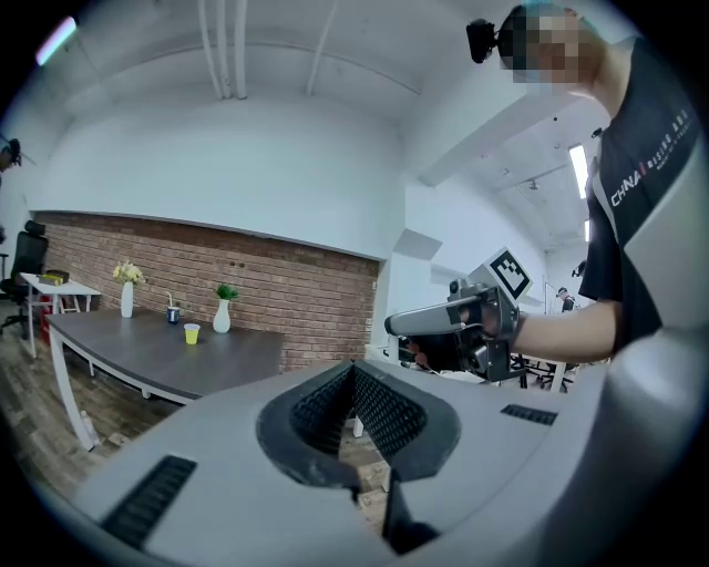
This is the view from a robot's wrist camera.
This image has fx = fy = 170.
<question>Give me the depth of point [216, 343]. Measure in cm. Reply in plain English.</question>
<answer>The z-distance from the camera to point [216, 343] is 67.6 cm.</answer>
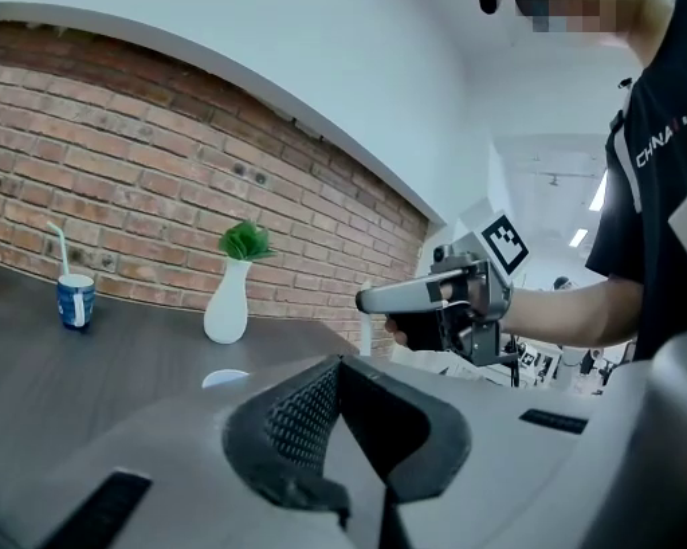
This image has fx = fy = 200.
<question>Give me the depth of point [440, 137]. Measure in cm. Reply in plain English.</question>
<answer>The z-distance from the camera to point [440, 137] is 96.6 cm.</answer>
